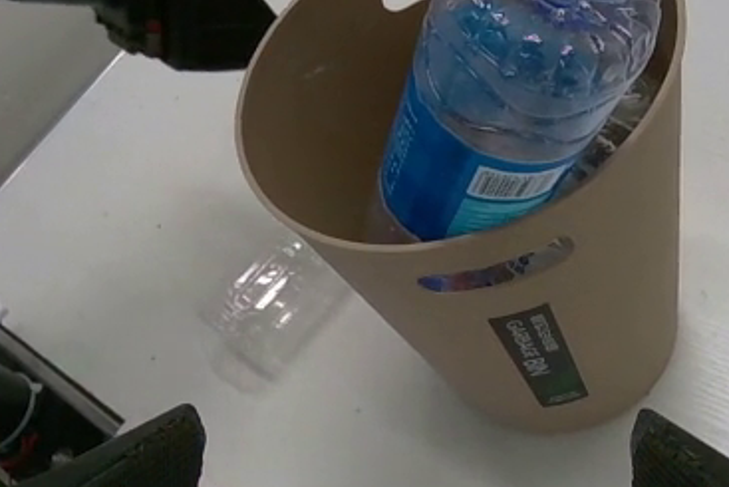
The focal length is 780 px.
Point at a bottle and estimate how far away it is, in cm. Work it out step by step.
Position in the image: (541, 18)
Opposite edges: (415, 50), (611, 109)
Size in the image = sqrt((611 - 415)^2 + (109 - 50)^2) = 205 px
Physical size: about 5.9 cm
Distance = focal length * physical size / size in the image = 780 * 5.9 / 205 = 22.4 cm
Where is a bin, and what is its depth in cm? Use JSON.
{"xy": [559, 346], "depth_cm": 37.1}
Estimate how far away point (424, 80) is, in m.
0.232
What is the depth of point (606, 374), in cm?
42.0
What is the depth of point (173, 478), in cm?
13.5
